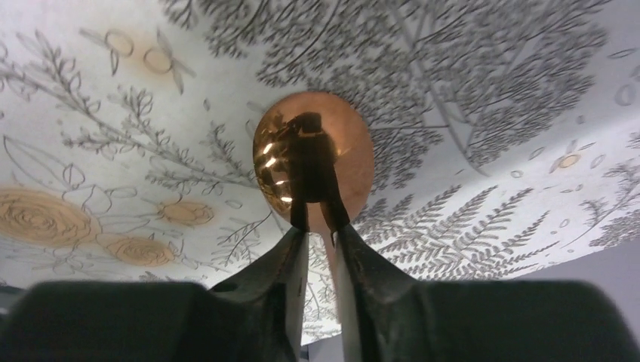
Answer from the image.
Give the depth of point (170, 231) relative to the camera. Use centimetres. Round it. It's about 14 centimetres away.
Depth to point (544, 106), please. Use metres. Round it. 0.11 metres, roughly.
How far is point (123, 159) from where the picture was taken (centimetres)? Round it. Estimated at 11 centimetres.
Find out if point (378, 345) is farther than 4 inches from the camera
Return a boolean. False
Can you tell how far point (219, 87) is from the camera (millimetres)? Its depth is about 92 millimetres.
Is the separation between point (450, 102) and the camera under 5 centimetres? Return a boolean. False
